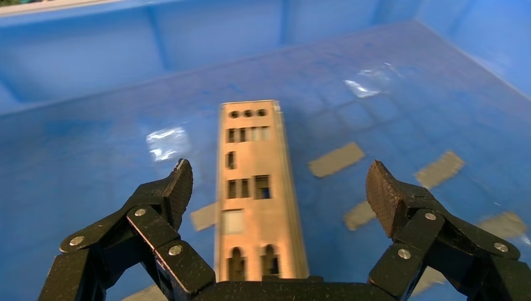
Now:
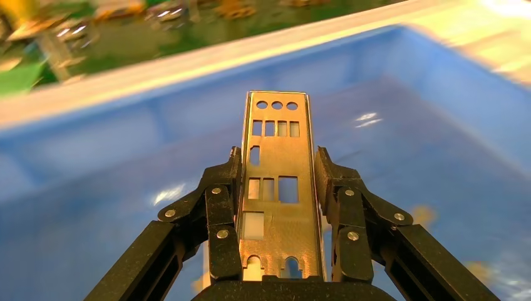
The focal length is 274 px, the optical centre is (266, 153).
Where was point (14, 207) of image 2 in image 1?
out of view
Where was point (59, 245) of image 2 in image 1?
[46, 170]
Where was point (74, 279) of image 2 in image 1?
[61, 205]
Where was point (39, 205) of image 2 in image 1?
[26, 128]
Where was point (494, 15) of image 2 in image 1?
out of view
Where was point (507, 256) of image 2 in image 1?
out of view
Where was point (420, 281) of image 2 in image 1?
on the gripper
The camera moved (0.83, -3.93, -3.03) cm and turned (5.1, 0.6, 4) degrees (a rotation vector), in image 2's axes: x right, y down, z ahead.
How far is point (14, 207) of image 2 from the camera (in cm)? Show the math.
In image 1: out of view, so can't triangulate
Depth by eye: about 28.1 cm
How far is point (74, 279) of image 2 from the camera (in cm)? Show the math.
In image 1: (61, 205)
Lens distortion: small
With the camera's turn undone = (61, 205) rotated by (-5.1, -0.6, -4) degrees = (57, 246)
Disparity in y = 246 - 279 = -33 px
Pixels from centre = 246 - 153 = 93 px
Depth = (focal length * move down - pixels from centre * move ahead) / disparity = (274 * (-3.93) - 93 * (-3.03)) / (-33) = (-1076.82 - (-281.79)) / (-33) = -795.03 / (-33) = 24.1 cm
